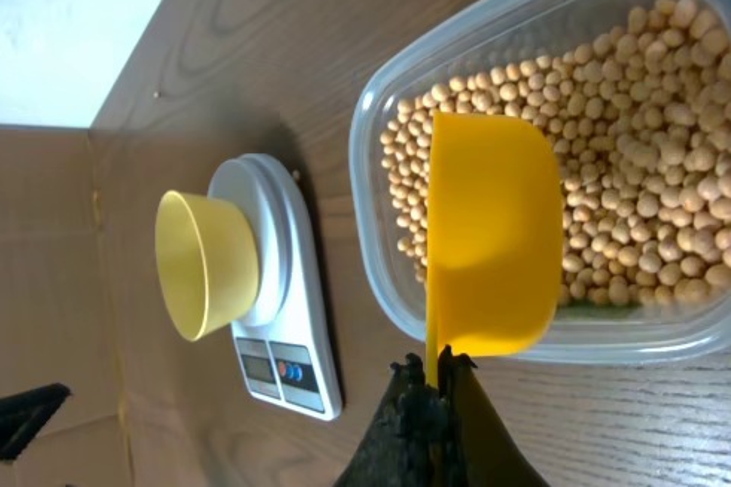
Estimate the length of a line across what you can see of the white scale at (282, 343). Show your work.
True span ≈ 21.5 cm
Edges: (250, 155), (294, 409)
Apparent span = √((294 − 250)² + (409 − 155)²) = 258 px
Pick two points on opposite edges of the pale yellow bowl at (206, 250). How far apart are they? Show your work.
True span ≈ 10.0 cm
Edges: (196, 195), (218, 328)
Apparent span = √((218 − 196)² + (328 − 195)²) = 135 px
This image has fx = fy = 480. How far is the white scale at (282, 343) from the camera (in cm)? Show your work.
Distance = focal length × true span ÷ apparent span = 480 × 21.5 ÷ 258 = 40.0 cm
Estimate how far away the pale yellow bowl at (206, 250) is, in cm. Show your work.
Distance = focal length × true span ÷ apparent span = 480 × 10.0 ÷ 135 = 35.6 cm
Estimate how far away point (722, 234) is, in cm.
13.2
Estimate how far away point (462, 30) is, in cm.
16.9
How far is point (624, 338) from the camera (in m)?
0.137
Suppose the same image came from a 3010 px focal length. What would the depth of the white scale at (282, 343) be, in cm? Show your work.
Distance = focal length × true span ÷ apparent span = 3010 × 21.5 ÷ 258 = 250.8 cm
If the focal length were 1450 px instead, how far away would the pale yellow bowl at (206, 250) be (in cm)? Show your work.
Distance = focal length × true span ÷ apparent span = 1450 × 10.0 ÷ 135 = 107.4 cm
